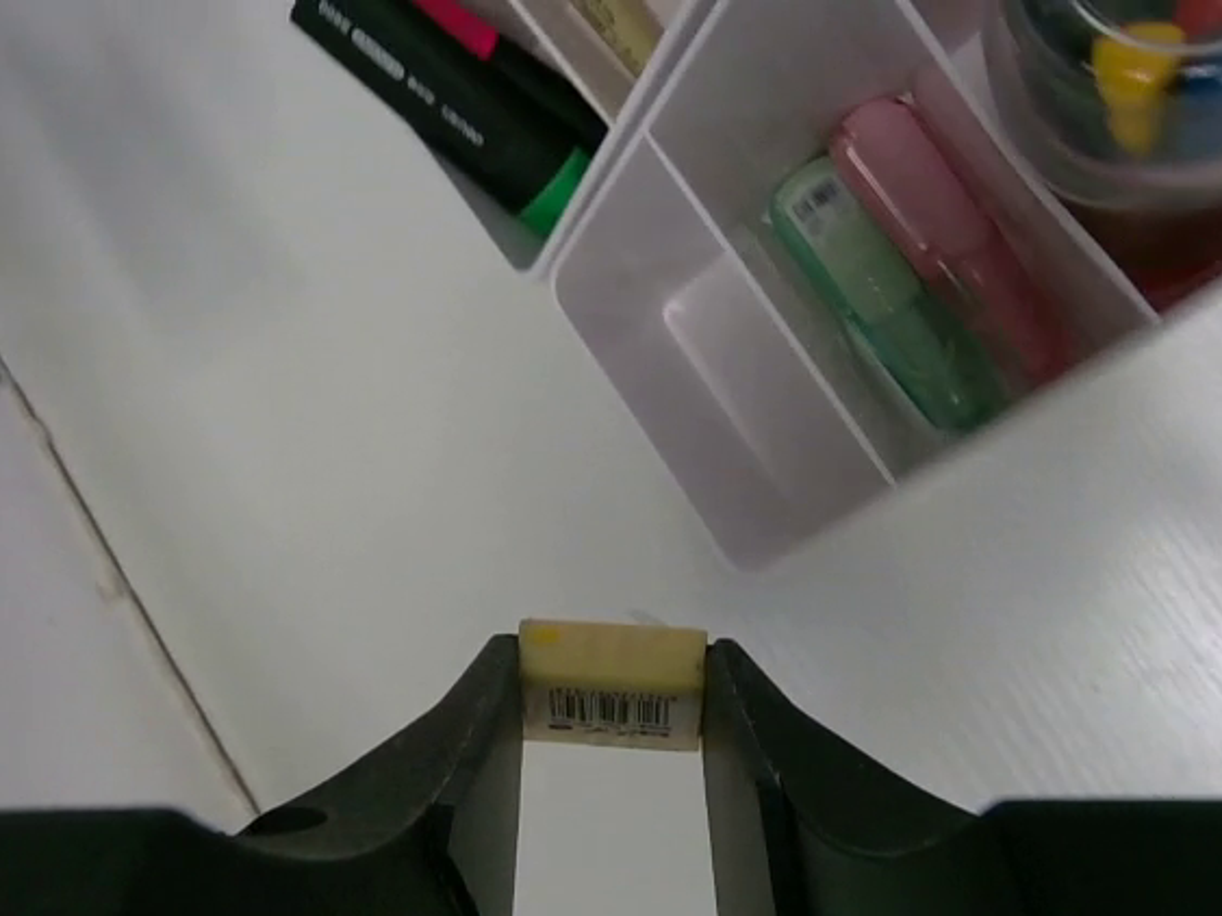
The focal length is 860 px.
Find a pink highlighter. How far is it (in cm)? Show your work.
Position in the image: (893, 168)
Edge pixels: (853, 111), (1049, 379)
Apparent span = sqrt((1049 - 853)^2 + (379 - 111)^2) = 332 px
Real span ≈ 8.8 cm
Distance = focal length * real span / apparent span = 860 * 8.8 / 332 = 22.8 cm
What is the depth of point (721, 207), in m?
0.232
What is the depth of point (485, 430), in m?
0.316
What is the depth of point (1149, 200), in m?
0.113
